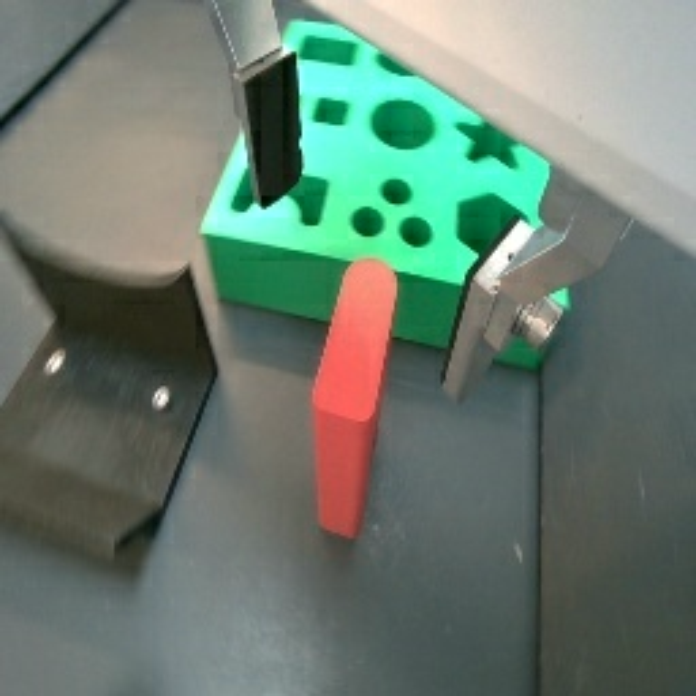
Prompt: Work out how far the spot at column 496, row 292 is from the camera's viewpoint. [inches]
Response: 4.3 inches

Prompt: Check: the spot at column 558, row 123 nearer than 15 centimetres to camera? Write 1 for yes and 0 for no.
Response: 1

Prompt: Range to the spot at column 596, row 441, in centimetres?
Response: 22.9 centimetres

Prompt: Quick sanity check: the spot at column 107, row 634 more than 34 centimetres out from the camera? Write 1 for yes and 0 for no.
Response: 0

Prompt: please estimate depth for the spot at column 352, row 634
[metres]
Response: 0.214 metres

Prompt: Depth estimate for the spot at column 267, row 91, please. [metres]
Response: 0.142 metres

